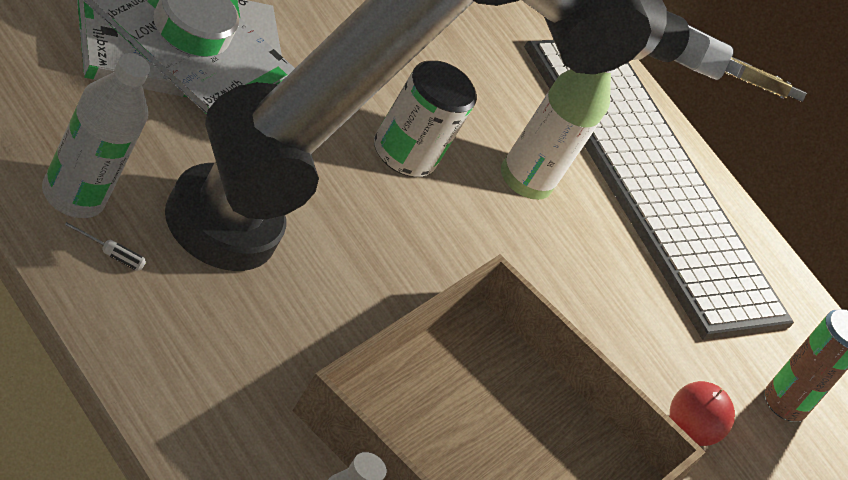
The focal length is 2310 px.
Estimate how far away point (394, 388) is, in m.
2.233
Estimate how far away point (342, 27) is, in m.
2.120
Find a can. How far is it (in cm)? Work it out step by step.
Position in the image: (811, 369)
Edges: (796, 350), (835, 383)
Size in pixels = √((835 - 796)² + (383 - 350)²) = 51 px
Real size ≈ 5.2 cm
Distance = focal length · real size / size in pixels = 2310 · 5.2 / 51 = 235.5 cm
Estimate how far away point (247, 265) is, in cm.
224.7
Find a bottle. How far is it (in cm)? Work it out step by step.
Position in the image: (556, 133)
Edges: (536, 111), (584, 143)
Size in pixels = √((584 - 536)² + (143 - 111)²) = 58 px
Real size ≈ 6.2 cm
Distance = focal length · real size / size in pixels = 2310 · 6.2 / 58 = 246.9 cm
